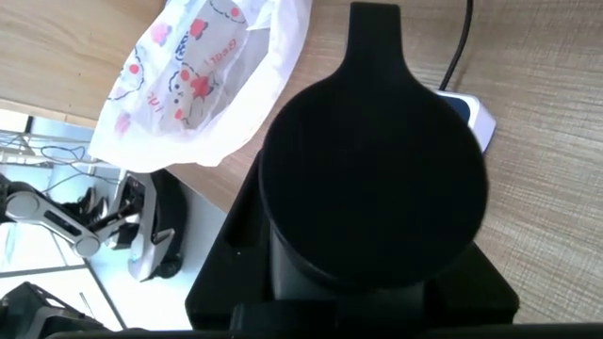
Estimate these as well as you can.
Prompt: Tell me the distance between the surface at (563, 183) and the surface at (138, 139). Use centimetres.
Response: 49.4 centimetres

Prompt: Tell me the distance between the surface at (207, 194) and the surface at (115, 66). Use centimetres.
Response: 39.2 centimetres

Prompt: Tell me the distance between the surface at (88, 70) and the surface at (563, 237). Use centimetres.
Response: 76.6 centimetres

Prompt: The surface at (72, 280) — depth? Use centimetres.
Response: 271.5 centimetres

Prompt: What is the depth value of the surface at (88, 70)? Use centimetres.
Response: 61.1 centimetres

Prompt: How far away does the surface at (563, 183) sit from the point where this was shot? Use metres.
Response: 0.210 metres

